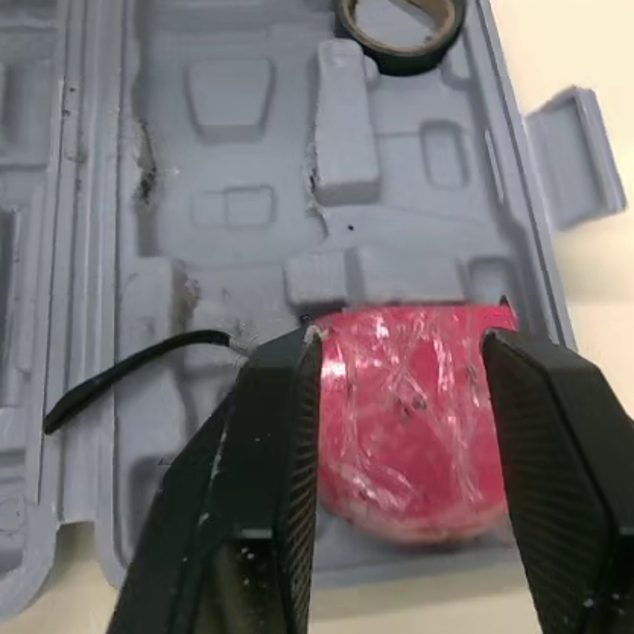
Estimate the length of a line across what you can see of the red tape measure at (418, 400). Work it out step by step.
Actual size ≈ 5.7 cm
Endpoints: (418, 306), (418, 543)
Apparent size = 543 − 306 = 237 px
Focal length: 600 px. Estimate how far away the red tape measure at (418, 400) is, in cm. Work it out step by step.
Distance = focal length × actual size / apparent size = 600 × 5.7 / 237 = 14.4 cm
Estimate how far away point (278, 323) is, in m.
0.165
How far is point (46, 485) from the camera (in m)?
0.134
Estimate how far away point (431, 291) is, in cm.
15.9
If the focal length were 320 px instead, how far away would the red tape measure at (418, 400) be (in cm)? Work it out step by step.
Distance = focal length × actual size / apparent size = 320 × 5.7 / 237 = 7.7 cm
